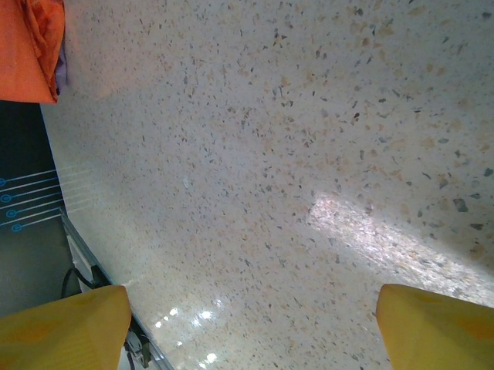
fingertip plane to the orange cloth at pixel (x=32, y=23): 28.7 cm.
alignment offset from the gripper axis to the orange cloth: Left by 22.8 cm, then up by 8.8 cm.
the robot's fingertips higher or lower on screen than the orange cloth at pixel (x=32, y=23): Lower.
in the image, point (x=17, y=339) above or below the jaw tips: Below.
